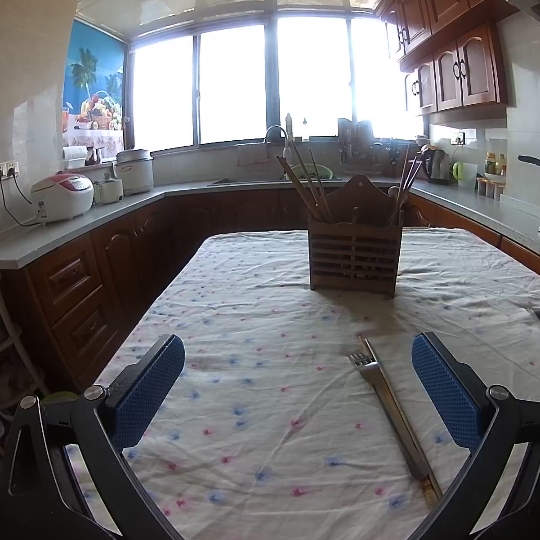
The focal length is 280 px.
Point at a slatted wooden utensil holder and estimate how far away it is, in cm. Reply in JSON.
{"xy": [352, 256], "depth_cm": 42.5}
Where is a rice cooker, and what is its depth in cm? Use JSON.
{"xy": [135, 171], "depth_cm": 152.1}
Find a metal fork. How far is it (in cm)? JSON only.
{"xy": [370, 368], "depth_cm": 25.8}
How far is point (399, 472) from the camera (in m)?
0.158
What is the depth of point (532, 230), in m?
0.589
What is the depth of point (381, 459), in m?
0.172
